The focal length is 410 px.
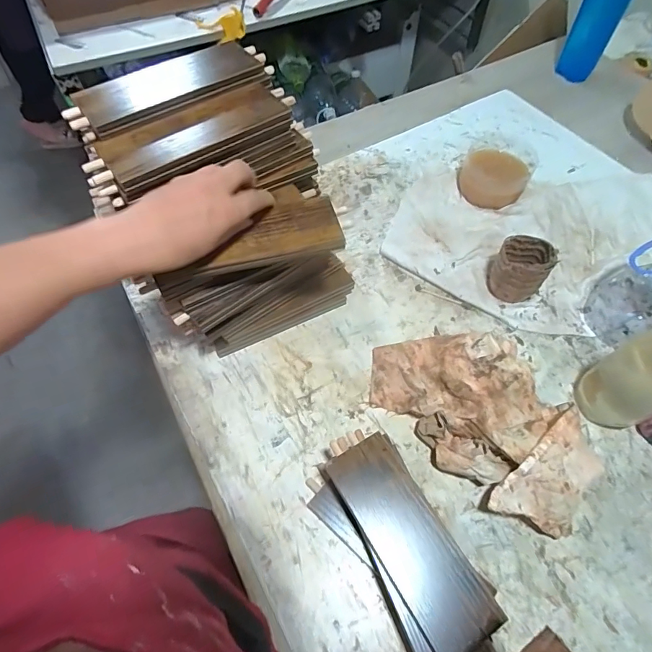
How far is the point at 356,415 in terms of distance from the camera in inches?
19.17

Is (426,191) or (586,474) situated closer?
(586,474)

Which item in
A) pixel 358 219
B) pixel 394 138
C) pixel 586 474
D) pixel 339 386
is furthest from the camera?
pixel 394 138

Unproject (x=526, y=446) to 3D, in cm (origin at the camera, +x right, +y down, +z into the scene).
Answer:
(21.3, 12.8, 43.4)

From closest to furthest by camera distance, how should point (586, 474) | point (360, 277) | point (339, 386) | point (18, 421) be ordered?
point (586, 474), point (339, 386), point (360, 277), point (18, 421)

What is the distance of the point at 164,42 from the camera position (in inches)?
43.33

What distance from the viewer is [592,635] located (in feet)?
1.256

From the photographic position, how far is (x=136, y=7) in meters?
1.156

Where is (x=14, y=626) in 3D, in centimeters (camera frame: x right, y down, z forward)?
(-12.8, 12.3, 16.8)

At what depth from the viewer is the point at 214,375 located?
51.1 cm

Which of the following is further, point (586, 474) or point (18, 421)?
point (18, 421)

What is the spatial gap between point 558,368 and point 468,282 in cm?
16.3

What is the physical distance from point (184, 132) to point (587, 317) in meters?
0.551

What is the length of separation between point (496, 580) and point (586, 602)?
8.5 cm

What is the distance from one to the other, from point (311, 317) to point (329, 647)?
1.165ft

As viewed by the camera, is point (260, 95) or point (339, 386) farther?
point (339, 386)

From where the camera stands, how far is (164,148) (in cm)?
39.4

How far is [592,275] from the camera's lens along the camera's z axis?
23.00 inches

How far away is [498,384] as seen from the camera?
454 millimetres

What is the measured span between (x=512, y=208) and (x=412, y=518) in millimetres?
490

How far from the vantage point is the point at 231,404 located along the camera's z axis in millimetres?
493

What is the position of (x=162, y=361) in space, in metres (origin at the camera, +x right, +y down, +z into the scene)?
(-0.210, 0.046, 0.526)

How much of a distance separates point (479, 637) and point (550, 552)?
0.447ft
